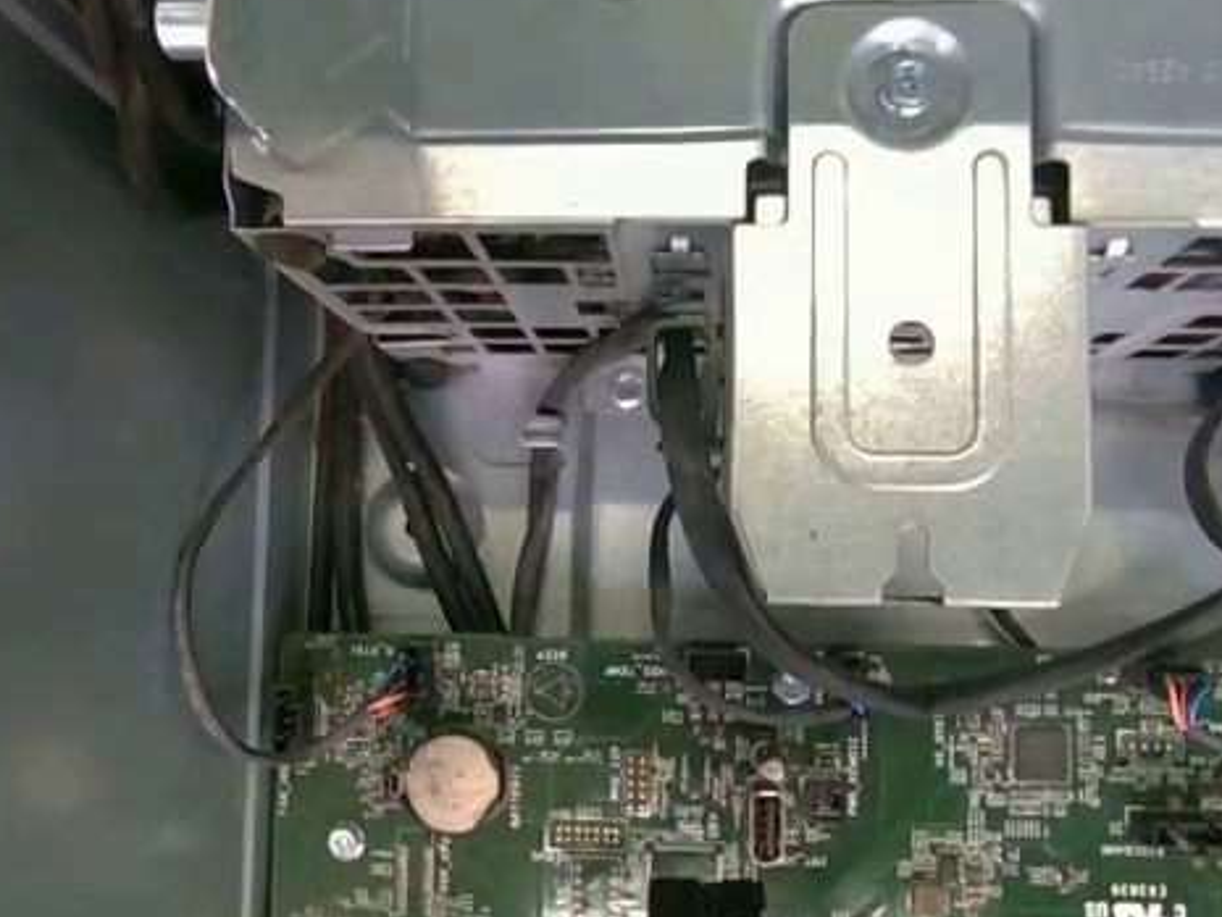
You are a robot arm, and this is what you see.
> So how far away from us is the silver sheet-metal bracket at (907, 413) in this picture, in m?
0.141 m
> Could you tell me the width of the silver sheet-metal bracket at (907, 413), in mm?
48 mm
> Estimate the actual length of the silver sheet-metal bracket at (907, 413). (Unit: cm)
8.2 cm
